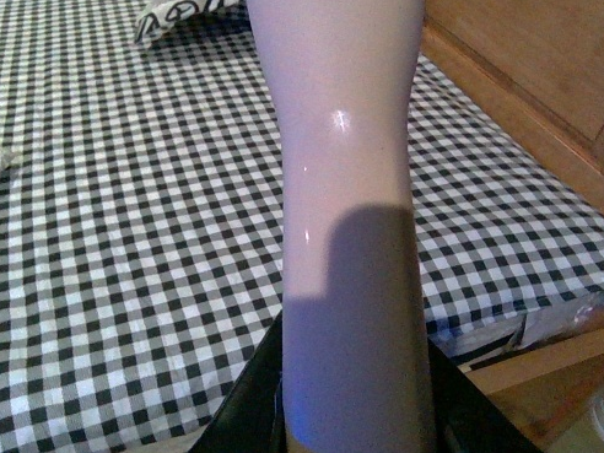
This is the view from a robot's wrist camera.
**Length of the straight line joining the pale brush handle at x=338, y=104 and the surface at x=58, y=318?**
approx. 36.8 cm

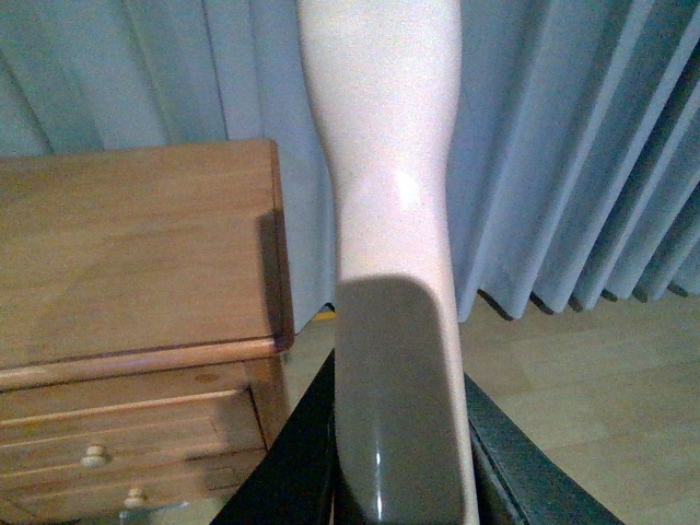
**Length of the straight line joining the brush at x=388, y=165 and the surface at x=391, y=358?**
approx. 3.6 cm

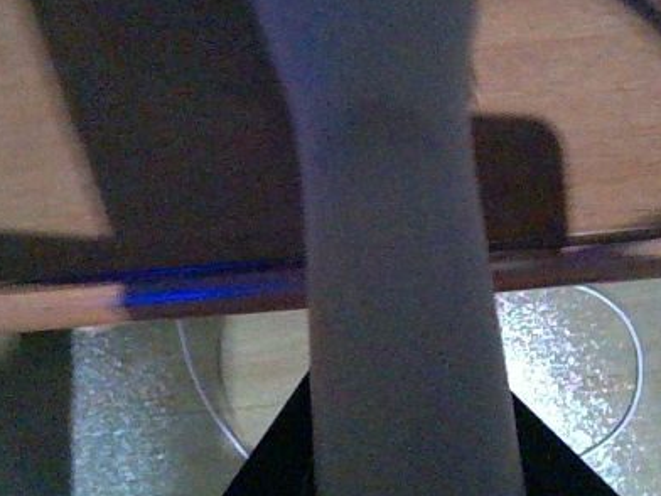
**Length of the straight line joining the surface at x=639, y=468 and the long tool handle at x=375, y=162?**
approx. 67.1 cm

